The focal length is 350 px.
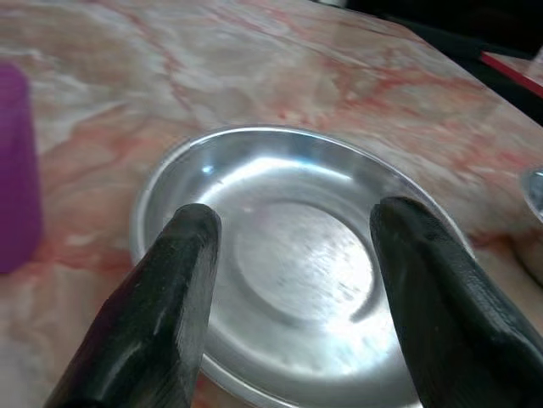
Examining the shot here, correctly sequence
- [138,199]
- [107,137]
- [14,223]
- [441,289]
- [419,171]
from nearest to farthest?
[441,289] → [14,223] → [138,199] → [107,137] → [419,171]

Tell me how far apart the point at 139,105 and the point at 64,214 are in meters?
0.14

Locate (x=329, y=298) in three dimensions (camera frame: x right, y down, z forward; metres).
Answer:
(0.031, 0.054, 0.196)

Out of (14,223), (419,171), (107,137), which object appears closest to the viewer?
(14,223)

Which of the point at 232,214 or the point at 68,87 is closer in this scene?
the point at 232,214

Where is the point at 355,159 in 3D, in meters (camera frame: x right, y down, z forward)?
(0.061, -0.034, 0.260)

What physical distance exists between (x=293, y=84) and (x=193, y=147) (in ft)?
0.77

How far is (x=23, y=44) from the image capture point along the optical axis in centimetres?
32.8

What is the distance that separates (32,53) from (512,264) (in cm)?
45.0

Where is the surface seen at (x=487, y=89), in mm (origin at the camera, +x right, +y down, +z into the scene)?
(386, -208, 621)

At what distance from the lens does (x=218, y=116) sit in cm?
31.5

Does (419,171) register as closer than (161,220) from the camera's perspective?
No

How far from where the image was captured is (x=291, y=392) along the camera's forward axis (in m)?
0.15

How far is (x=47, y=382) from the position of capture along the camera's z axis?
0.448ft

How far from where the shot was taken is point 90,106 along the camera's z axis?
0.28m

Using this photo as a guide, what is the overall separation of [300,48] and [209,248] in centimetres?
50.4

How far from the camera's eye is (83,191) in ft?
0.69

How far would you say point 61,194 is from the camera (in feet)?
0.68

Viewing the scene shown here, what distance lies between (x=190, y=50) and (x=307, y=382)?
0.39 m

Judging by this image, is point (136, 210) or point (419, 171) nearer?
point (136, 210)

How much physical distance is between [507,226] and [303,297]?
0.709 feet

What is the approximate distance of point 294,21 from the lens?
2.071ft

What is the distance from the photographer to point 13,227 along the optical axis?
14.9 cm
